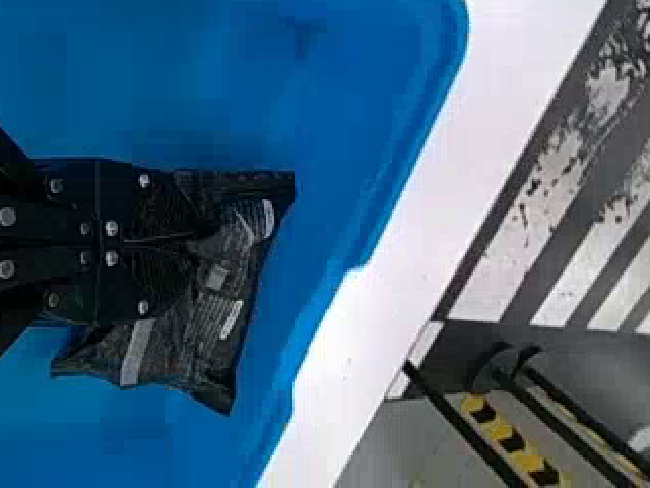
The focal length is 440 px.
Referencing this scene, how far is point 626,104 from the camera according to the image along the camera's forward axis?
175.2cm

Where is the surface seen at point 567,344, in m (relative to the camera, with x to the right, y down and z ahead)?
(1.529, 0.634, 2.718)

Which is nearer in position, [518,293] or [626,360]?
[518,293]

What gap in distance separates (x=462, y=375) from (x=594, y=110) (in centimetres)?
133.5

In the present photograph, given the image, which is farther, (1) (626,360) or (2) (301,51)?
(1) (626,360)

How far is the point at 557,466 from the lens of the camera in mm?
2028

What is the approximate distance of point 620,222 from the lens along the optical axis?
7.408ft

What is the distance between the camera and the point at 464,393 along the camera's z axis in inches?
90.32

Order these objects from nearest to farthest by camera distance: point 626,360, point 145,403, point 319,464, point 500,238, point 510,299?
1. point 145,403
2. point 319,464
3. point 500,238
4. point 510,299
5. point 626,360

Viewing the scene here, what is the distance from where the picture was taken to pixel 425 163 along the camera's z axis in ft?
0.960

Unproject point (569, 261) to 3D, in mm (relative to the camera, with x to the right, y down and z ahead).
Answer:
(1233, 87, 2174)

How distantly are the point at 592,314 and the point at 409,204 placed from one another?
2.899 m

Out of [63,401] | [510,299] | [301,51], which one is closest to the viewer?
[301,51]

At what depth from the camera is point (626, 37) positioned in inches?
60.83

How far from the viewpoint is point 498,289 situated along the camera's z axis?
1957mm

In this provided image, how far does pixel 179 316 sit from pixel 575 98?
1.772 meters

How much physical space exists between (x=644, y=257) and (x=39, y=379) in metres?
3.239

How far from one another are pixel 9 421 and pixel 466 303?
1819 mm

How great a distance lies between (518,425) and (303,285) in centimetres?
241.9

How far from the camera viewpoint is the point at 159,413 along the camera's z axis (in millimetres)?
285

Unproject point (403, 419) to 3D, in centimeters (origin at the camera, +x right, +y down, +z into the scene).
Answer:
(37.5, 84.1, 208.9)

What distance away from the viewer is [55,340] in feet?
0.759

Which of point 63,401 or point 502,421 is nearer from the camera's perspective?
point 63,401
